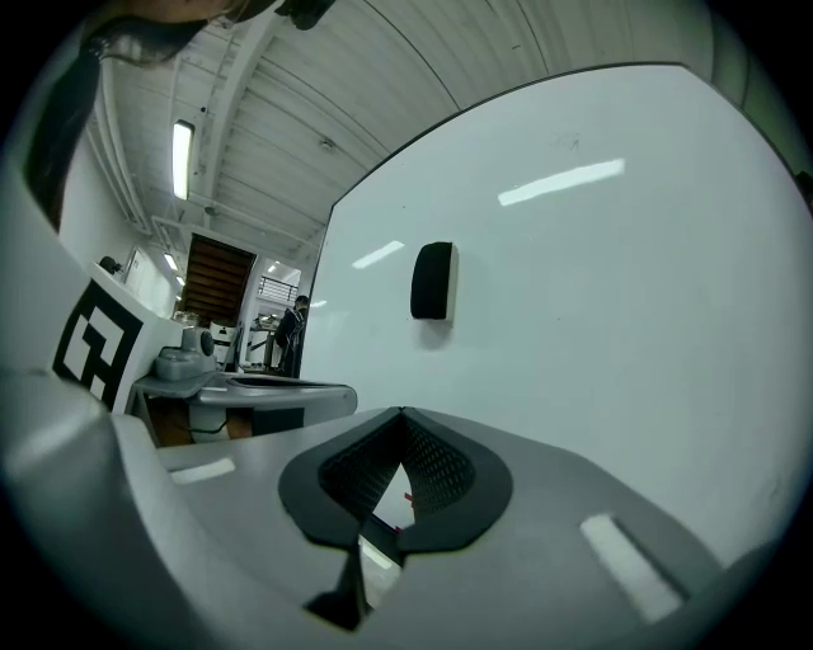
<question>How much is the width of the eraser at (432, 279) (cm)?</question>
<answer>5.8cm</answer>
